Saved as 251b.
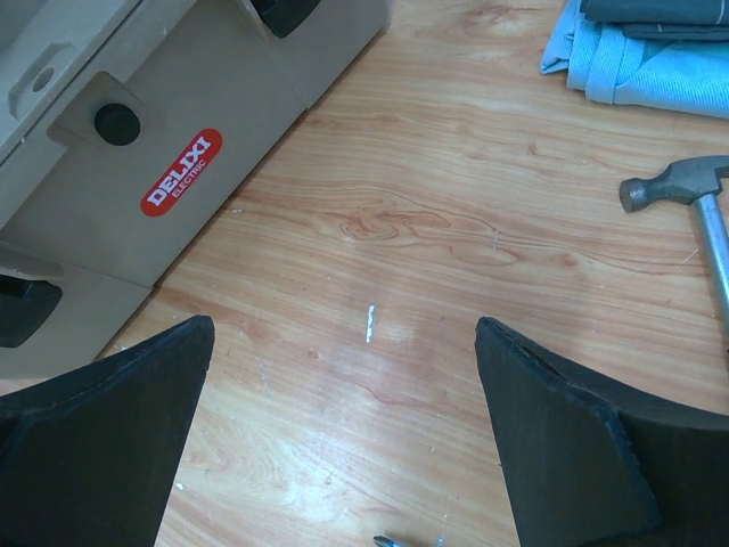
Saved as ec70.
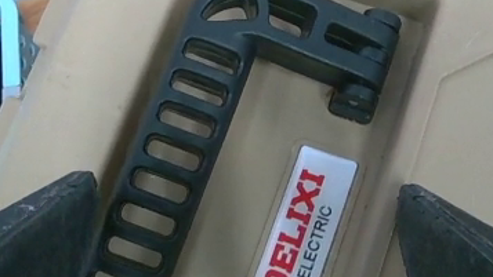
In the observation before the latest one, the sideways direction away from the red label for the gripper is right.
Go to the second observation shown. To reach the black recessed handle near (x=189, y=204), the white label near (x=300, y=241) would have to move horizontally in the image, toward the left.
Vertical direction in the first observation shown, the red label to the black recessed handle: down.
